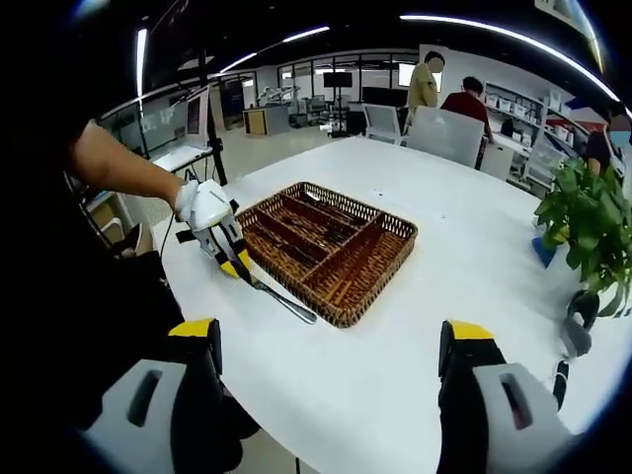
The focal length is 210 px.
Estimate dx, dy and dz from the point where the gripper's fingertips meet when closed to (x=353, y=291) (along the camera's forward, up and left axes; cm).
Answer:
(21.8, -4.8, -3.3)

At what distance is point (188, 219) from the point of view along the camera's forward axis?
10.10 inches

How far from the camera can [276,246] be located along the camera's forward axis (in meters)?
0.44

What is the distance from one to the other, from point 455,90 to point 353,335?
5477 millimetres

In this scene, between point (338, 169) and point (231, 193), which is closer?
point (231, 193)

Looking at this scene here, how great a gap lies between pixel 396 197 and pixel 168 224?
0.74 metres

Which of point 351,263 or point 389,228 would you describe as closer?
point 351,263

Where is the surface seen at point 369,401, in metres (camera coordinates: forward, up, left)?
(0.206, -0.228, -0.057)

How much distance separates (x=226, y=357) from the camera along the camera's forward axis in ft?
0.84

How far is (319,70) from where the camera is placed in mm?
5150

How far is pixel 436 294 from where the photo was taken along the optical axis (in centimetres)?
33.1

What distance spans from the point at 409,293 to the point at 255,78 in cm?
742.0

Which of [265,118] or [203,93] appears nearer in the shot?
[203,93]

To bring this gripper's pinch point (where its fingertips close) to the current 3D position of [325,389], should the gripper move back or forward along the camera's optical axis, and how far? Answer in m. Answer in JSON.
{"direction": "forward", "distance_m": 0.097}

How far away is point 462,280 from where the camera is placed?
1.139 ft

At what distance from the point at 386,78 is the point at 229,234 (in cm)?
628.0

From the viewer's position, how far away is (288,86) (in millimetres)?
5071

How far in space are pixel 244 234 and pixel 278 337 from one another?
27.6cm

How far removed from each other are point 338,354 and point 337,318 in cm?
5.5

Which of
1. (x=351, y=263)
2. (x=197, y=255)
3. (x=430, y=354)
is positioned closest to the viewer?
(x=430, y=354)

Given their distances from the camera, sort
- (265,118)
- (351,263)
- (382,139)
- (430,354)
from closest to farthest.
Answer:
(430,354)
(351,263)
(382,139)
(265,118)

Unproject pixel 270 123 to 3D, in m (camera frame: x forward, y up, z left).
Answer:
(4.452, 2.606, 1.378)

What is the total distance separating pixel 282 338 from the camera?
0.945 ft

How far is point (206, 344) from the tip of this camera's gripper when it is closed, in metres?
0.09

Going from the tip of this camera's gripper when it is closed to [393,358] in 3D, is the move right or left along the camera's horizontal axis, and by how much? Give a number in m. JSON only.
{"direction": "right", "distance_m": 0.086}

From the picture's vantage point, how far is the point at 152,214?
2.16 m

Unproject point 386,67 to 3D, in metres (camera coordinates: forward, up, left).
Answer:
(4.340, 4.593, -1.670)
